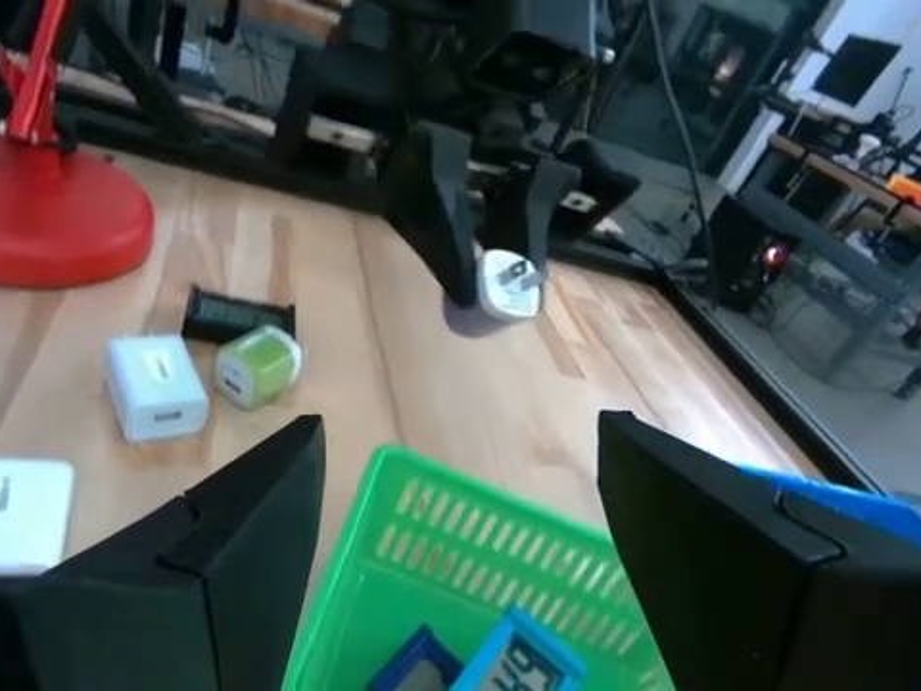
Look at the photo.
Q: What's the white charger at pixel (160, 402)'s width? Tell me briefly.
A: Close to 40 mm.
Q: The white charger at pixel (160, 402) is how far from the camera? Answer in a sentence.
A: I'd estimate 276 mm.
